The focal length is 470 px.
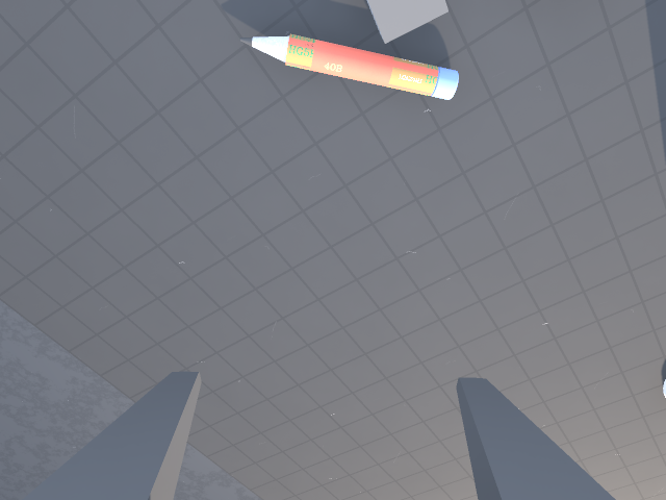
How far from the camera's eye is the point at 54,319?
1.411 ft

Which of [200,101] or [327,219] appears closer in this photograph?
[200,101]

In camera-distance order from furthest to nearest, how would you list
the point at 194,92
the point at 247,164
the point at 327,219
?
the point at 327,219, the point at 247,164, the point at 194,92

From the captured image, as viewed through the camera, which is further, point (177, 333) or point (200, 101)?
point (177, 333)

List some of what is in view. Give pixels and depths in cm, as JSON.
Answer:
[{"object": "marker", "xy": [359, 65], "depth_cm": 29.2}]

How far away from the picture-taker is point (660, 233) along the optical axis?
376 mm

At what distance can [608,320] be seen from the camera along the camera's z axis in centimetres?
42.4

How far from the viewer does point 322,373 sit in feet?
1.524

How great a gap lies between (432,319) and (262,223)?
176mm

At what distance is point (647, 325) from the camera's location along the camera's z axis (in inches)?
16.82

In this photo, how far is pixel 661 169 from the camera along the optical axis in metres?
0.347

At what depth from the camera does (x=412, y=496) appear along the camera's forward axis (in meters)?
0.578

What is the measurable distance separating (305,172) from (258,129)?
46 mm

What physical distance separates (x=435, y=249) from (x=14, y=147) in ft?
1.073

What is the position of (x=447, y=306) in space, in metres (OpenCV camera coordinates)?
(0.102, 0.050, 0.418)

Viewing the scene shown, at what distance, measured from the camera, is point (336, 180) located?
354 mm

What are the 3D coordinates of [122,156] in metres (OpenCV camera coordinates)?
(-0.154, -0.068, 0.345)

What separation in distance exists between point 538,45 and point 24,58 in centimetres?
33.5
